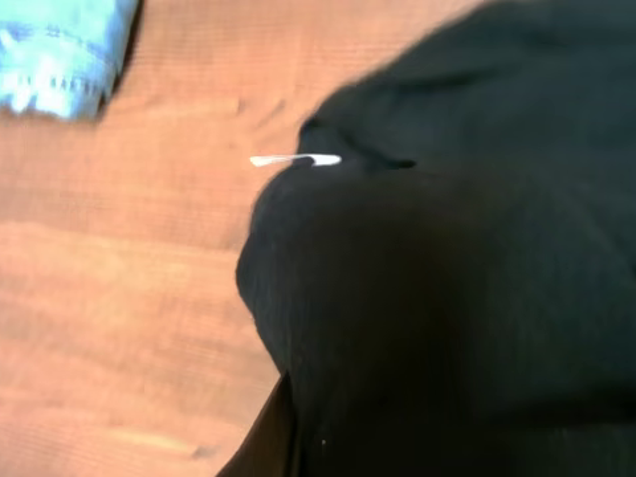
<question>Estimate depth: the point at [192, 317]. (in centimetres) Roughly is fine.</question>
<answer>The depth is 35 cm.</answer>
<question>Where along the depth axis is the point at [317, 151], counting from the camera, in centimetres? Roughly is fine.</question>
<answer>I'd say 31 cm.</answer>
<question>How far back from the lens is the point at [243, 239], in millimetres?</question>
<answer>Maybe 338 mm.</answer>
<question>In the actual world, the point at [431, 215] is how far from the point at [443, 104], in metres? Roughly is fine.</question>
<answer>It's about 0.08 m.</answer>
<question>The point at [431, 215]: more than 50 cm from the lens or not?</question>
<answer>No.</answer>
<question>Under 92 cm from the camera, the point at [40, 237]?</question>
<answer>Yes.</answer>
